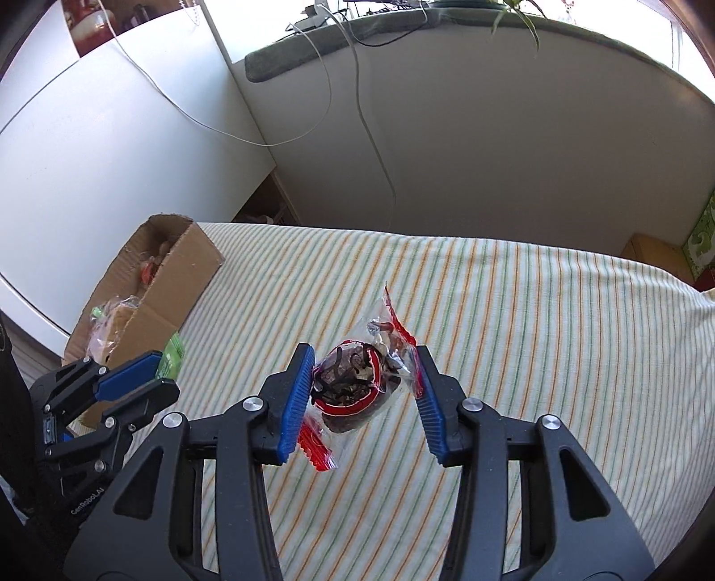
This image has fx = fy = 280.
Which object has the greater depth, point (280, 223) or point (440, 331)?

point (280, 223)

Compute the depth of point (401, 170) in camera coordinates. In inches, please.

21.9 inches

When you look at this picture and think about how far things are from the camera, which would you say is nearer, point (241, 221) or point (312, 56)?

point (312, 56)

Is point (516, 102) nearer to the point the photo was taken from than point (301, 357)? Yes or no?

no

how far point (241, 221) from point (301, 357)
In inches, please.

29.9 inches

